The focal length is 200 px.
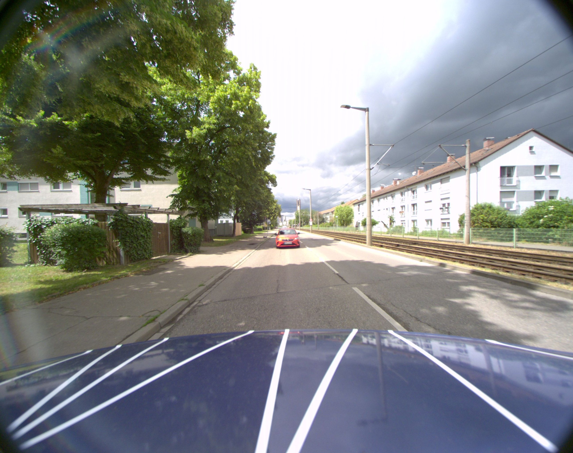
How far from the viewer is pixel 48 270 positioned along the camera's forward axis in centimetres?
736

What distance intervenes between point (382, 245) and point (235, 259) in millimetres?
12567

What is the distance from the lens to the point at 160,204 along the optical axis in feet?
68.9

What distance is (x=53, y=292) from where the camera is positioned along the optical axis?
4.86 metres

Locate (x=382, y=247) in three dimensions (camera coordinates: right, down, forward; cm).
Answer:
(675, 135, 1433)

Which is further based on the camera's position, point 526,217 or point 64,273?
point 526,217

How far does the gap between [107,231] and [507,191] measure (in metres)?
34.5

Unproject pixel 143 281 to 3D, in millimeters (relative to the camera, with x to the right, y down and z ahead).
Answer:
(-4383, 1602, 6109)

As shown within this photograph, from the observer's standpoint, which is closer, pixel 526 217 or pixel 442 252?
pixel 442 252

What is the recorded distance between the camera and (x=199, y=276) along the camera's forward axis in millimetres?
6833

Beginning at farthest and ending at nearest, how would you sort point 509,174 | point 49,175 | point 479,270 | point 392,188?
point 392,188 > point 509,174 > point 49,175 > point 479,270

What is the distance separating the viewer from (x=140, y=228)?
8.18m

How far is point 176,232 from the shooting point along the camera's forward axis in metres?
11.2

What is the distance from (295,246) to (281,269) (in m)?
7.09

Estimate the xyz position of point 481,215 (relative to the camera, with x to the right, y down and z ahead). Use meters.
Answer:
(16.75, -1.16, 17.39)

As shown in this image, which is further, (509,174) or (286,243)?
(509,174)

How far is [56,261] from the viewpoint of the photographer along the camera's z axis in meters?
7.38

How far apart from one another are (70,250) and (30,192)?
82.6ft

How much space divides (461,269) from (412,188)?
32368 millimetres

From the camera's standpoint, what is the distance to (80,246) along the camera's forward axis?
634 centimetres

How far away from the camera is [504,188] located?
22218mm

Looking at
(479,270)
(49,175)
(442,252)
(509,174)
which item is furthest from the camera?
(509,174)

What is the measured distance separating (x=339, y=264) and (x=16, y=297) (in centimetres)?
937
